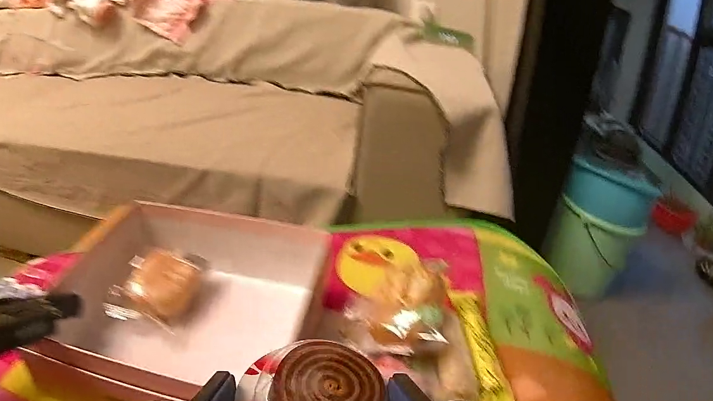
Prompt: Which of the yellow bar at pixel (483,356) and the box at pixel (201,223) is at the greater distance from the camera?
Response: The box is farther.

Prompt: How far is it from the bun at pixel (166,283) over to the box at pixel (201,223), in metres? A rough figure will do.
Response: ~0.07 m

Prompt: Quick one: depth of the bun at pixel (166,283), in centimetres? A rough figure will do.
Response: Close to 40 cm.

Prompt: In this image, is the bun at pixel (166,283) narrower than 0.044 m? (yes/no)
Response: no

